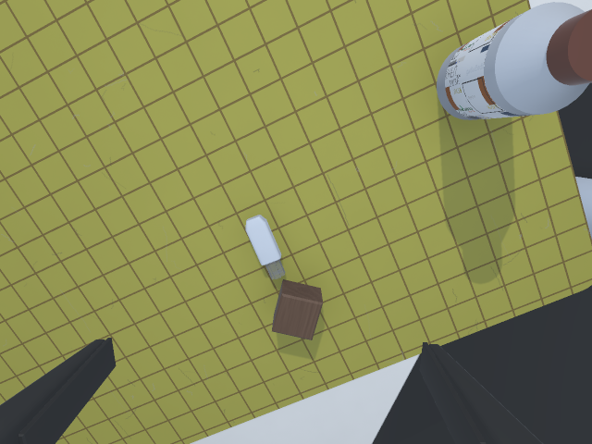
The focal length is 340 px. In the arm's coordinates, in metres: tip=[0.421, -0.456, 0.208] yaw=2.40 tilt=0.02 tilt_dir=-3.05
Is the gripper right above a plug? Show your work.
Plug: pixel (265, 245)
Going straight down, the gripper lands at: (284, 219)
Offset right in the picture ≈ -0.016 m
Offset up in the picture ≈ -0.018 m
Picture right, in the arm's axes = (cos(yaw), sin(yaw)) = (cos(2.40), sin(2.40)) = (-0.737, 0.675)
Picture up, in the arm's axes = (-sin(yaw), cos(yaw)) = (-0.675, -0.737)
Move = offset right × picture right + offset up × picture up = -0.016 × (-0.737, 0.675) + (-0.018) × (-0.675, -0.737) = (0.024, 0.002) m
Goal = tip + move = (0.421, -0.456) + (0.024, 0.002) = (0.445, -0.454) m
Distance to move = √(0.024² + 0.002²) = 0.024 m
Lined up (within 0.02 m)? 0.024 ≥ 0.02, so no
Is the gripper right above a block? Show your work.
Block: pixel (297, 310)
Going straight down, the gripper lands at: (284, 219)
Offset right in the picture ≈ 0.010 m
Offset up in the picture ≈ -0.066 m
Picture right, in the arm's axes = (cos(yaw), sin(yaw)) = (cos(2.40), sin(2.40)) = (-0.737, 0.675)
Picture up, in the arm's axes = (-sin(yaw), cos(yaw)) = (-0.675, -0.737)
Move = offset right × picture right + offset up × picture up = 0.010 × (-0.737, 0.675) + (-0.066) × (-0.675, -0.737) = (0.037, 0.055) m
Goal = tip + move = (0.421, -0.456) + (0.037, 0.055) = (0.458, -0.401) m
Distance to move = √(0.037² + 0.055²) = 0.066 m
Lined up (within 0.02 m)? 0.066 ≥ 0.02, so no
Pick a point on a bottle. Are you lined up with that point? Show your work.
Bottle: pixel (521, 66)
Going straight down, the gripper lands at: (284, 219)
Offset right in the picture ≈ 0.119 m
Offset up in the picture ≈ 0.100 m
Picture right, in the arm's axes = (cos(yaw), sin(yaw)) = (cos(2.40), sin(2.40)) = (-0.737, 0.675)
Picture up, in the arm's axes = (-sin(yaw), cos(yaw)) = (-0.675, -0.737)
Move = offset right × picture right + offset up × picture up = 0.119 × (-0.737, 0.675) + 0.100 × (-0.675, -0.737) = (-0.155, 0.007) m
Goal = tip + move = (0.421, -0.456) + (-0.155, 0.007) = (0.266, -0.449) m
Distance to move = √((-0.155)² + 0.007²) = 0.155 m
Lined up (within 0.02 m)? 0.155 ≥ 0.02, so no
